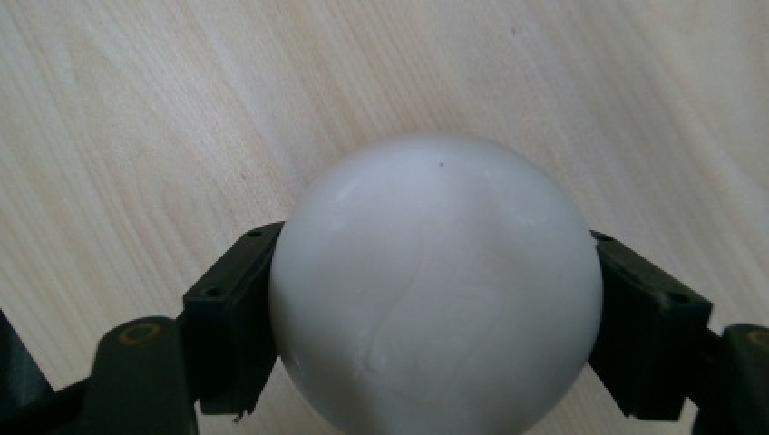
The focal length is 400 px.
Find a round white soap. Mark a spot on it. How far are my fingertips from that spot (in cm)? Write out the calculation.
Where the fingertips would meet: pixel (415, 240), depth ≈ 11.2 cm
Round white soap: pixel (436, 278), depth ≈ 6.8 cm
Ahead = object depth - fingertip depth = 6.8 - 11.2 = -4.4 cm
Right of the fingertips ≈ 0.0 cm
Down from the fingertips ≈ 0.4 cm
Straight-line distance = sqrt(ahead^2 + right^2 + down^2) = sqrt((-4.4)^2 + 0.0^2 + 0.4^2) = 4.4 cm
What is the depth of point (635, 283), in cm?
7.1
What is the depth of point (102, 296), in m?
0.129
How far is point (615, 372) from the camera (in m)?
0.076
